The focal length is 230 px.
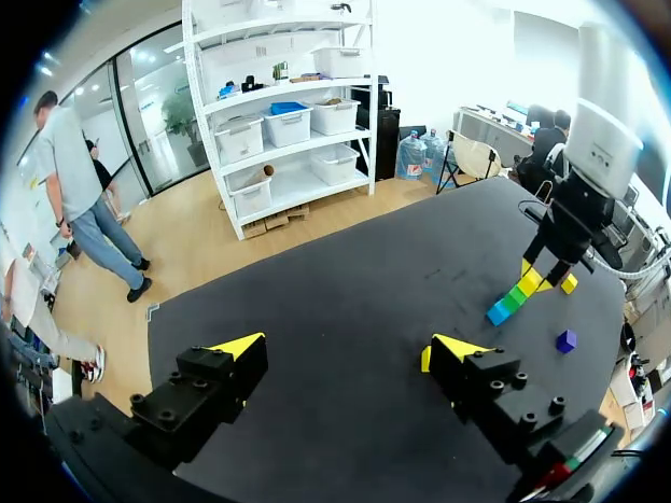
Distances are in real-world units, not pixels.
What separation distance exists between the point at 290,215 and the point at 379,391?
1466 mm

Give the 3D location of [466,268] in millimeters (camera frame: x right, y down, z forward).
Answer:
(250, 32, 381)

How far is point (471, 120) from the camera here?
2.142m

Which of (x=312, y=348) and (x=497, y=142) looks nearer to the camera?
(x=312, y=348)

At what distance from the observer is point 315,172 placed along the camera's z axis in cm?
175.1

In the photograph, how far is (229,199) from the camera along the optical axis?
51.97 inches

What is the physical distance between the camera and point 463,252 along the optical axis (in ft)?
1.349

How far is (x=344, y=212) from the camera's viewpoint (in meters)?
1.669

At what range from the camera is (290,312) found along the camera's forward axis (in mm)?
341

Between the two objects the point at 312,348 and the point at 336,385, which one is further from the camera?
the point at 312,348

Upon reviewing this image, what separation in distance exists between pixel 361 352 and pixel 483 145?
1557 millimetres

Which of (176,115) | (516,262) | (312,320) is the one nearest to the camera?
(312,320)

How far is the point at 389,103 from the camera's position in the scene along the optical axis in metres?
1.565

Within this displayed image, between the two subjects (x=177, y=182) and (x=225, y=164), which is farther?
(x=177, y=182)

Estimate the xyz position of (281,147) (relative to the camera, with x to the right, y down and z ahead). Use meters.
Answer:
(-0.337, -0.642, 1.268)

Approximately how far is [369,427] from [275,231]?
1482 mm

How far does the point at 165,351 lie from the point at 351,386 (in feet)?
1.030

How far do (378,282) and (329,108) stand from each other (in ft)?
4.214

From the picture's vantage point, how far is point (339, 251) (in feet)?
1.405

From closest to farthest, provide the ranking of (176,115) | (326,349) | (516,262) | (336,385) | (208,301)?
(336,385)
(326,349)
(208,301)
(516,262)
(176,115)

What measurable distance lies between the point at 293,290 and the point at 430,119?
99.12 inches

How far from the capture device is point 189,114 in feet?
6.404

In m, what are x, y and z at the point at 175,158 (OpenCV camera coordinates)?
(-2.093, -1.197, 2.217)
